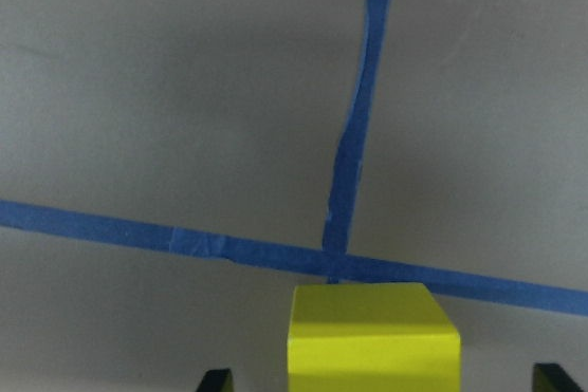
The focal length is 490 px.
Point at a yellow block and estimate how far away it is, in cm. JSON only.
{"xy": [374, 348], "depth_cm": 13.7}
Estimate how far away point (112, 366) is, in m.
0.18
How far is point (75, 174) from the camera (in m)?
0.18
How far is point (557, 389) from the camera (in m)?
0.13
